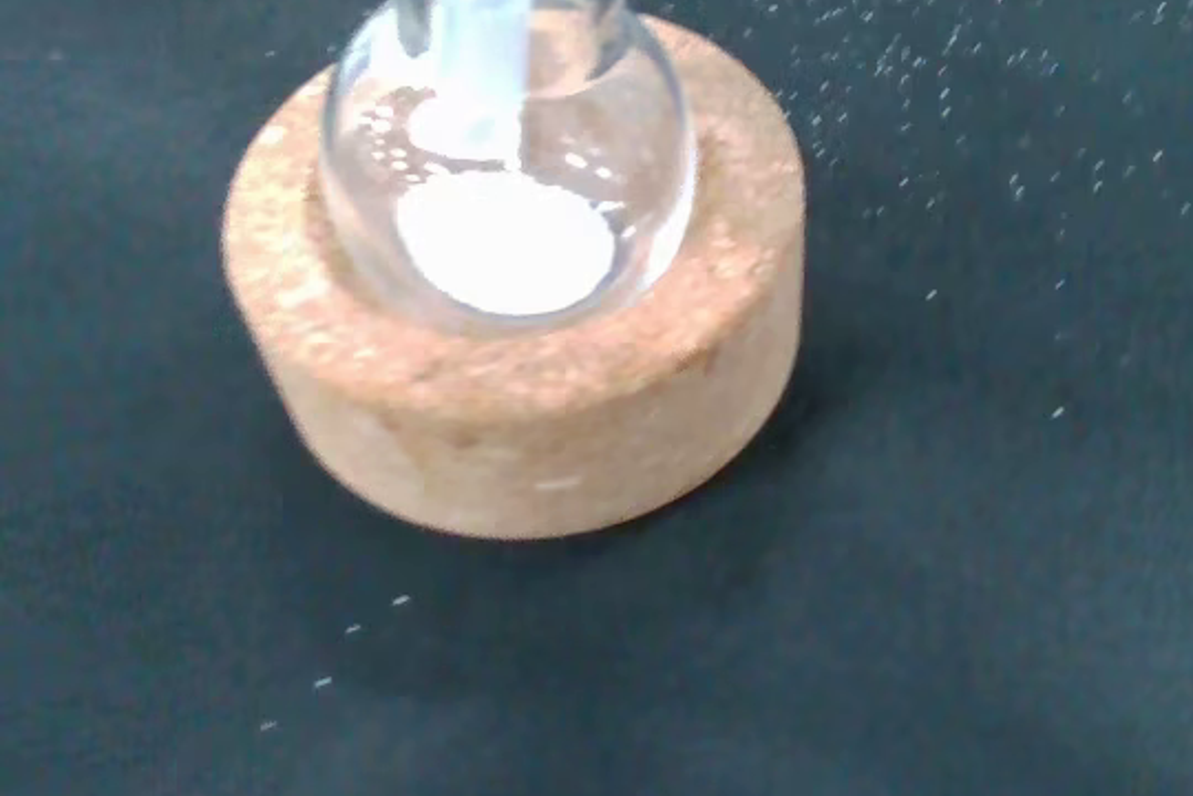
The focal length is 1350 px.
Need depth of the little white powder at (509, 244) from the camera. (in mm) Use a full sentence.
Seen from the camera, the little white powder at (509, 244) lies at a depth of 169 mm.
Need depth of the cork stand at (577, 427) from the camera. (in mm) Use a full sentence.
Seen from the camera, the cork stand at (577, 427) lies at a depth of 166 mm.
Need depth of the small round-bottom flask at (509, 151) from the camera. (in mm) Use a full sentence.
Seen from the camera, the small round-bottom flask at (509, 151) lies at a depth of 165 mm.
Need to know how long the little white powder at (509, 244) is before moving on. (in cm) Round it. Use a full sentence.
The real-world length of the little white powder at (509, 244) comes to approximately 3 cm.
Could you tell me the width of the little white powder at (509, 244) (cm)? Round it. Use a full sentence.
To grasp the little white powder at (509, 244), the gripper must open about 2 cm.
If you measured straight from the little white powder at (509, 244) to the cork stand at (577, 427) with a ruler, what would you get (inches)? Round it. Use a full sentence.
The straight-line distance between the little white powder at (509, 244) and the cork stand at (577, 427) is 1 in.
